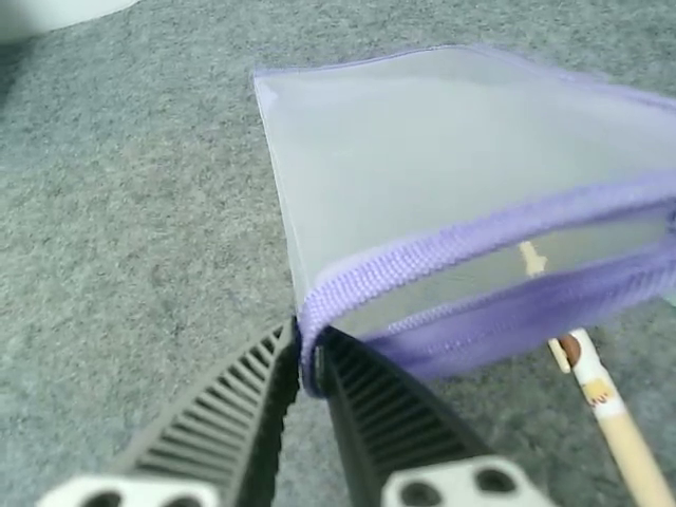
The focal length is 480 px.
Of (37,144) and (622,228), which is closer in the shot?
(622,228)

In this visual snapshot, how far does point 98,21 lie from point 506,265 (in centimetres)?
37.9

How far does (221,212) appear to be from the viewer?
260 mm

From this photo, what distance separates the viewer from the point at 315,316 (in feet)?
0.374

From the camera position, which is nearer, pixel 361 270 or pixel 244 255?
pixel 361 270

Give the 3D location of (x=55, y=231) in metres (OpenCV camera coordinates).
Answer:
(-0.161, -0.013, 0.276)

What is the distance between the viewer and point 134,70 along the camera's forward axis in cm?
34.5

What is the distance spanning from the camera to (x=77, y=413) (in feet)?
0.699

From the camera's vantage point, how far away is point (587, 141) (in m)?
0.230

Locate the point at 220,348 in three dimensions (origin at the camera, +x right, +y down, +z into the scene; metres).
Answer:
(-0.052, 0.043, 0.217)

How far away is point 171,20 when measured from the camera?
37.1 centimetres

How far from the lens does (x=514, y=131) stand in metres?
0.238

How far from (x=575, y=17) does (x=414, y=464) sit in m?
0.308

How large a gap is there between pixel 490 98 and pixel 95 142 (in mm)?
245

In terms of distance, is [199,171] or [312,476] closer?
[312,476]

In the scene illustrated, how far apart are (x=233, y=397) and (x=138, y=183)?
0.735 feet

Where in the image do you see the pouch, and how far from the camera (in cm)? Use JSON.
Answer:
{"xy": [445, 169], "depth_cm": 23.0}

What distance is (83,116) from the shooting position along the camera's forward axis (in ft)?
1.077
